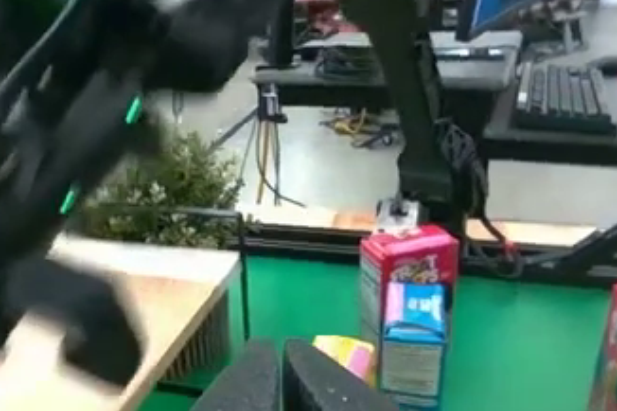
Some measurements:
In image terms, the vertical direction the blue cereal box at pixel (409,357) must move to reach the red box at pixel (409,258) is up.
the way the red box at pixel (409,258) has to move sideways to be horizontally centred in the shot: left.
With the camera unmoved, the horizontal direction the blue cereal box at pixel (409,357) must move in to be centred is left.
